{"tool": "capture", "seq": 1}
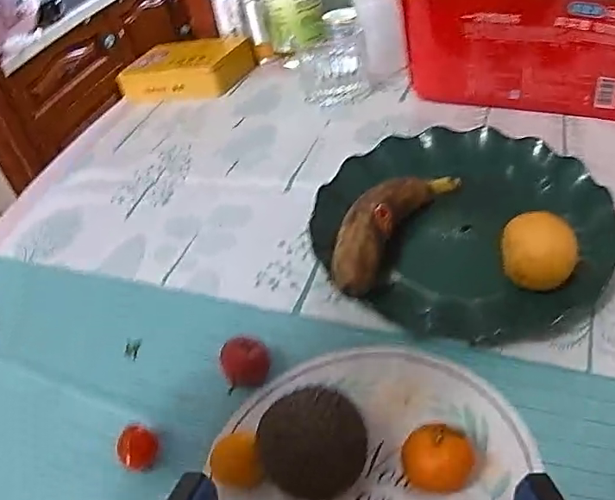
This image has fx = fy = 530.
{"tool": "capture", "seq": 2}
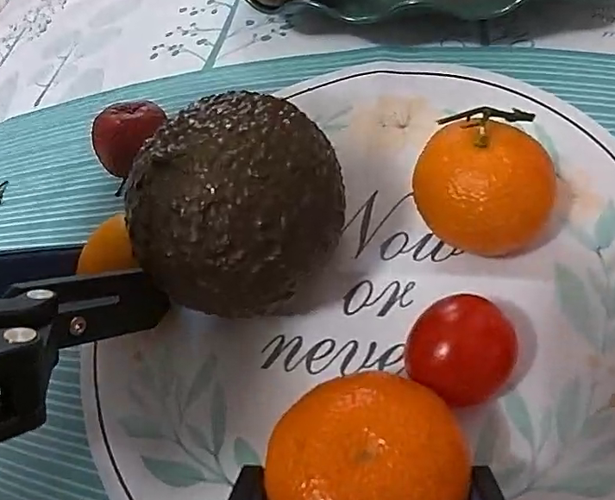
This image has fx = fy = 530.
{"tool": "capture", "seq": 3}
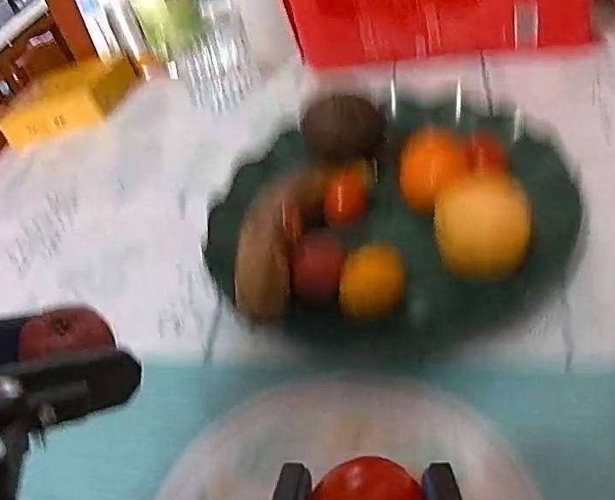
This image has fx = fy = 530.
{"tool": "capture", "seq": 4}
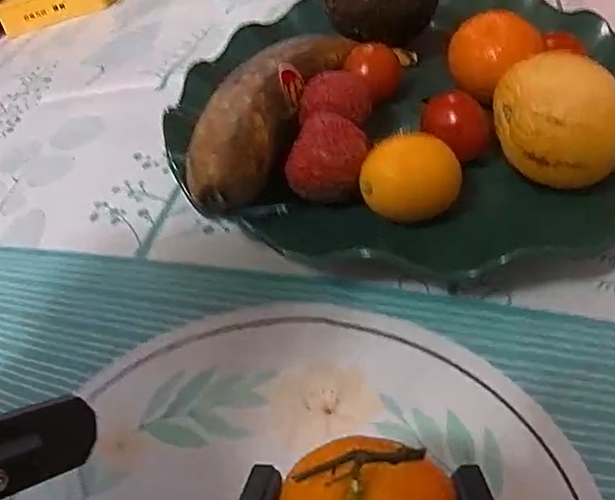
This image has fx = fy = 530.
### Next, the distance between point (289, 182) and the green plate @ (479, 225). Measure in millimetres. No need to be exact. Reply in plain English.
70 millimeters

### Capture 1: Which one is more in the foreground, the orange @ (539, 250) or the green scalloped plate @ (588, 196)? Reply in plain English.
The orange is closer.

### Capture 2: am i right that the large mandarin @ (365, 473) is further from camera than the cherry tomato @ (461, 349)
no

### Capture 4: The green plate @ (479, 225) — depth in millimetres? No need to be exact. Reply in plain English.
Looks like 181 millimeters.

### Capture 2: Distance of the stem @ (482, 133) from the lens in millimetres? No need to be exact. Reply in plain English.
Its depth is about 132 millimeters.

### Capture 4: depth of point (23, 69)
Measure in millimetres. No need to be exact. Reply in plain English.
Roughly 438 millimeters.

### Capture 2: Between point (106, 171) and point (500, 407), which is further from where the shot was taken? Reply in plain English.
Farther: point (106, 171)

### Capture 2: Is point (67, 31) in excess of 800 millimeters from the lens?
no

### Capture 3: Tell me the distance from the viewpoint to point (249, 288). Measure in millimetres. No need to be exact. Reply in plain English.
Roughly 277 millimeters.

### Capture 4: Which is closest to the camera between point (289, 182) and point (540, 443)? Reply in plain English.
The closer one is point (540, 443).

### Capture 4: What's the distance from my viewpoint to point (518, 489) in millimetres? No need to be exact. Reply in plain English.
It's 126 millimeters away.

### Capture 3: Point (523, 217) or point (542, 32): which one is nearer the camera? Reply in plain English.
Point (523, 217) is closer.

